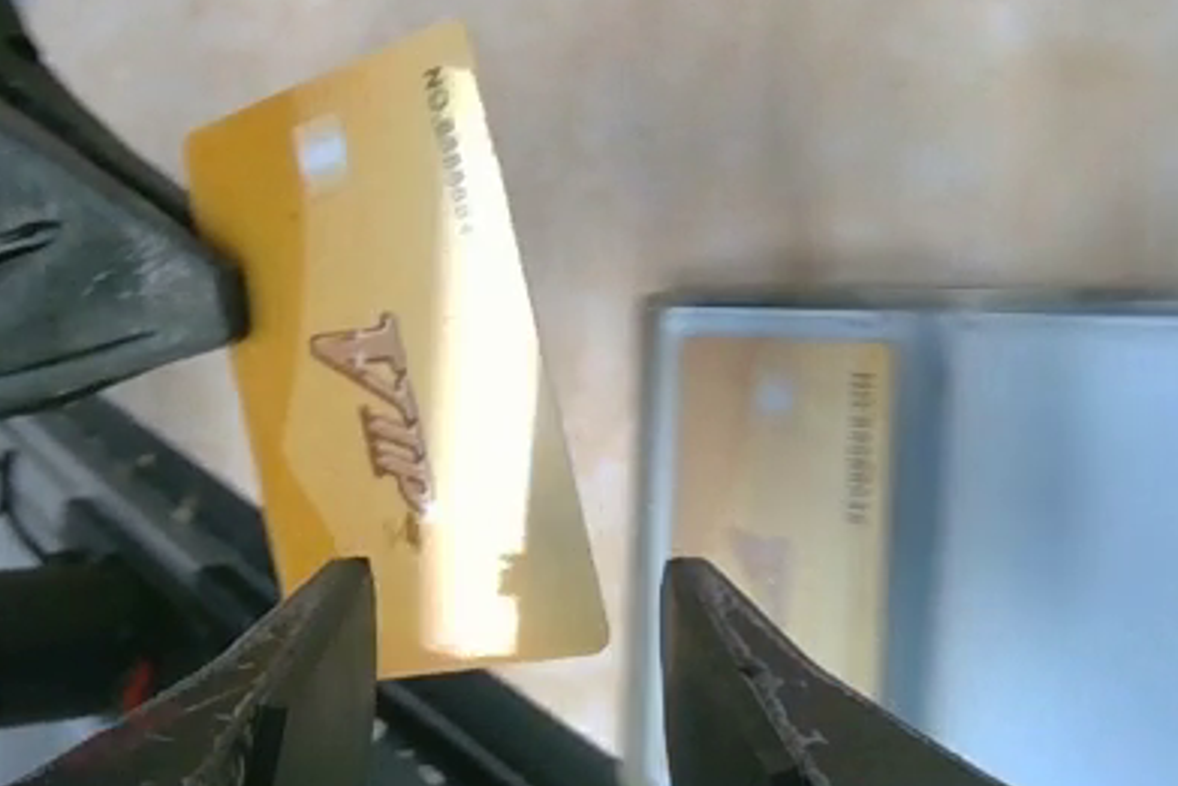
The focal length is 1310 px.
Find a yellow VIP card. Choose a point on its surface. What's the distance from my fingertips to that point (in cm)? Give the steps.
Where the fingertips would meet: at (517, 580), depth ≈ 14.9 cm
Yellow VIP card: at (341, 179), depth ≈ 17.8 cm
Ahead = object depth − fingertip depth = 17.8 − 14.9 = 2.9 cm
Right of the fingertips ≈ -2.5 cm
Down from the fingertips ≈ -5.1 cm
Straight-line distance = √(ahead² + right² + down²) = √(2.9² + (-2.5)² + (-5.1)²) = 6.4 cm
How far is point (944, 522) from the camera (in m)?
0.198
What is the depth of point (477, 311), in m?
0.168
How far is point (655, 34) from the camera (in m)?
0.270
